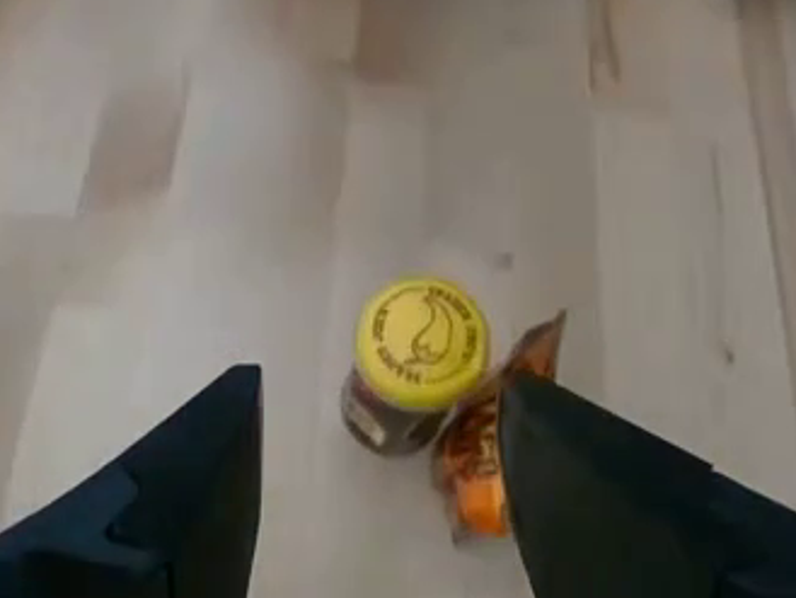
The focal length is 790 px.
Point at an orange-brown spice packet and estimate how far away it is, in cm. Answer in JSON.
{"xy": [468, 470], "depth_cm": 31.7}
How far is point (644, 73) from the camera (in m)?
0.462
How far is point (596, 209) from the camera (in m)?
0.426
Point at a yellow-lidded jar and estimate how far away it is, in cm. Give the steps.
Location: (419, 347)
Endpoints: (356, 354), (479, 381)
Apparent span = √((479 − 356)² + (381 − 354)²) = 126 px
Real span ≈ 4.5 cm
Distance from the camera = focal length × real span / apparent span = 790 × 4.5 / 126 = 28.2 cm
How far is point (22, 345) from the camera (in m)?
0.392
